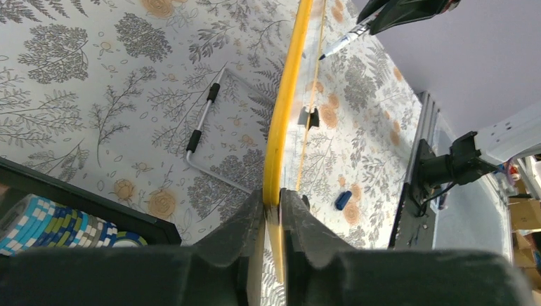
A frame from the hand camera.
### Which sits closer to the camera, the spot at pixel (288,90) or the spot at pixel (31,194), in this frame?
spot at pixel (288,90)

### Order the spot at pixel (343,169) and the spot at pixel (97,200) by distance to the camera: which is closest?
spot at pixel (97,200)

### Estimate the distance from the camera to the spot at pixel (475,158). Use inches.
22

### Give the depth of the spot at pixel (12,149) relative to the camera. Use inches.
10

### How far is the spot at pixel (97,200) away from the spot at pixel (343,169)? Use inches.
15

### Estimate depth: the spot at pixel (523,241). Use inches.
75

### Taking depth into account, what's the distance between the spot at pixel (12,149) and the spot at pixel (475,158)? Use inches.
27

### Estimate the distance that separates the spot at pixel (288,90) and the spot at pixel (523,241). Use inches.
99

